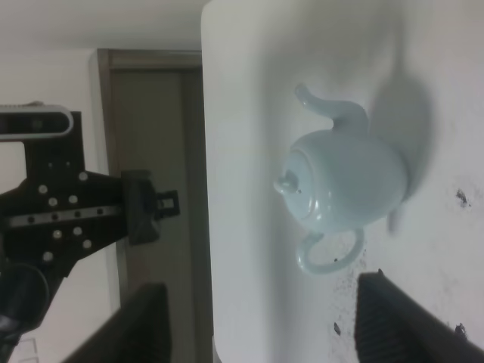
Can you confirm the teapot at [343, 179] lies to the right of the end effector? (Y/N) Y
